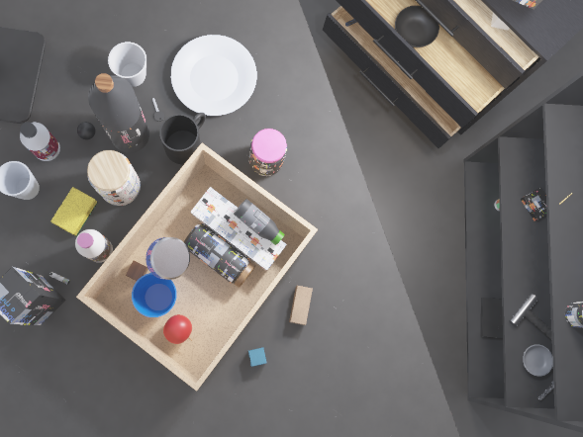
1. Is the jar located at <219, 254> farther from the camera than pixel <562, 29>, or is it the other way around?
pixel <562, 29>
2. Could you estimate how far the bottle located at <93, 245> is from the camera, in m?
1.27 metres
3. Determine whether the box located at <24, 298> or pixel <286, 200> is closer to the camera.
the box located at <24, 298>
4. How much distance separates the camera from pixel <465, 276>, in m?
2.35 metres
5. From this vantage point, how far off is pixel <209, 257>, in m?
1.35 metres
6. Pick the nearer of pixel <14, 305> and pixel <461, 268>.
pixel <14, 305>
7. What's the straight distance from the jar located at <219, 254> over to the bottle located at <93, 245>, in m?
0.26 metres
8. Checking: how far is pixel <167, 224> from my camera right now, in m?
1.42 metres
